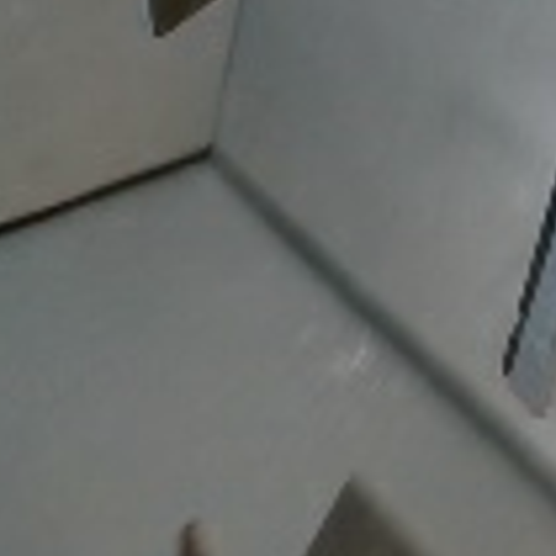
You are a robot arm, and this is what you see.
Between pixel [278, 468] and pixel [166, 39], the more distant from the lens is pixel [166, 39].
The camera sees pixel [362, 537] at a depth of 14.4 inches.
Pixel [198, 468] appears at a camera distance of 16.2 inches.
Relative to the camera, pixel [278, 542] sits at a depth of 15.4 inches.
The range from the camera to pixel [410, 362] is 19.6 inches.
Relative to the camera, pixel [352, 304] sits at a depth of 20.7 inches.
